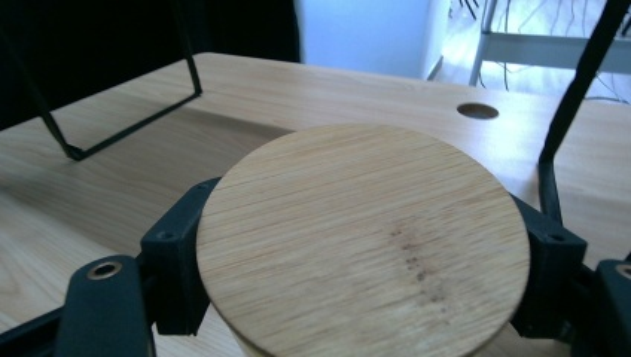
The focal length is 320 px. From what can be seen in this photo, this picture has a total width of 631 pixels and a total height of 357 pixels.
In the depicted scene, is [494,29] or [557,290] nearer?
[557,290]

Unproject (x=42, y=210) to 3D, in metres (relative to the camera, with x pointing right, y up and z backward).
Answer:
(-0.247, -0.029, -0.291)

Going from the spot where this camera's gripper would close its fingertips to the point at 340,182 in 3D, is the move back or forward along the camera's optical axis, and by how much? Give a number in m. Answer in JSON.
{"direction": "back", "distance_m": 0.029}

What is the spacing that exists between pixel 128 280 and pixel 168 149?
335mm

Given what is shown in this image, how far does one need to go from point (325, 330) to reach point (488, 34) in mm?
1901

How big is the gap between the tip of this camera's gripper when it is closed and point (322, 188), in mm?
32

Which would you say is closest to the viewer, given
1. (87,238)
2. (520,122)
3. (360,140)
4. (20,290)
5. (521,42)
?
(360,140)

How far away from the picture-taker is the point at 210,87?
1.694ft

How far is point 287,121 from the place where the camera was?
40.8 centimetres

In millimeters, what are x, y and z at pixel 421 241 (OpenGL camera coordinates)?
(23, -13, -69)

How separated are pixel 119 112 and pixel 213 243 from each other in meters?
0.471

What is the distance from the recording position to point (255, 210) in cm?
7.7

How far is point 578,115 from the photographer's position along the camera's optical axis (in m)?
0.394

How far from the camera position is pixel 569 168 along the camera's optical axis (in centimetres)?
30.9

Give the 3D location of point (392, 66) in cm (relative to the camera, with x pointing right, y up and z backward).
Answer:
(43.0, 62.1, -177.1)

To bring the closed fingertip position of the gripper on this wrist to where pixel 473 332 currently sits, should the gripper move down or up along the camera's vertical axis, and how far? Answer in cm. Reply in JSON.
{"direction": "down", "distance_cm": 1.9}

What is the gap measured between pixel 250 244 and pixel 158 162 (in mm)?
317

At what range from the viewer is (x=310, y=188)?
8.2 cm

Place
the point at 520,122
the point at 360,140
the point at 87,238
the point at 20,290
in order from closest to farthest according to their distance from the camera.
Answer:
the point at 360,140, the point at 20,290, the point at 87,238, the point at 520,122

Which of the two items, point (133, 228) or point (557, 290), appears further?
point (133, 228)

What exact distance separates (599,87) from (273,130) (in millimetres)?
2290

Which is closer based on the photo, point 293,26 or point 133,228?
point 133,228

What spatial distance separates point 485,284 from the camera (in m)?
0.062

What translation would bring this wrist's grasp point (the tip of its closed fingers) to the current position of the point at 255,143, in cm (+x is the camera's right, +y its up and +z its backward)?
(-7.6, 4.9, -25.6)

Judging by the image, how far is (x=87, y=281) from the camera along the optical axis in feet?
0.204

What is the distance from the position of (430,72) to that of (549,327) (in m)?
2.213

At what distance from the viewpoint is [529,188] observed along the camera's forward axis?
0.943ft
